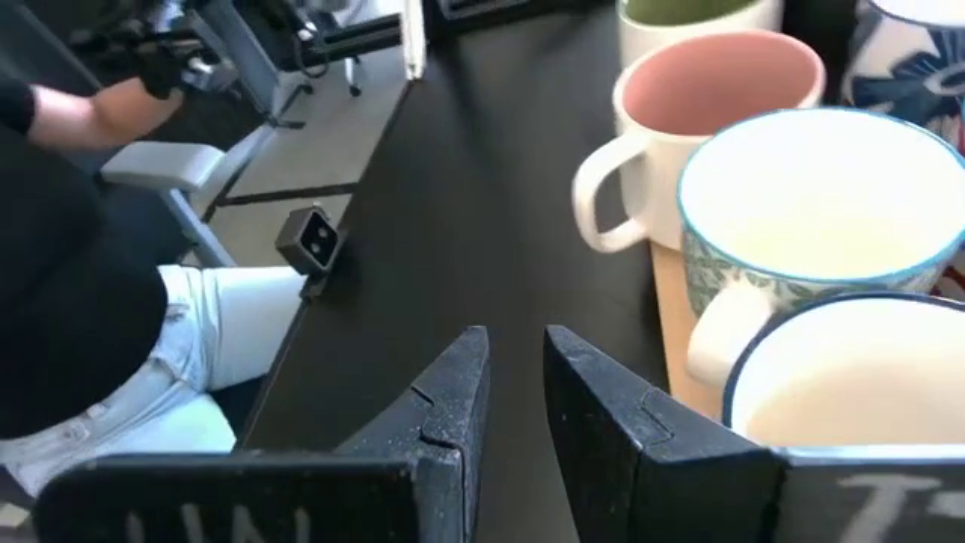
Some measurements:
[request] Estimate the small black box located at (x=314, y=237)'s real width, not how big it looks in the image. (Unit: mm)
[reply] Roughly 52 mm.
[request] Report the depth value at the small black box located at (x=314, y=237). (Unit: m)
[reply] Maybe 0.434 m.
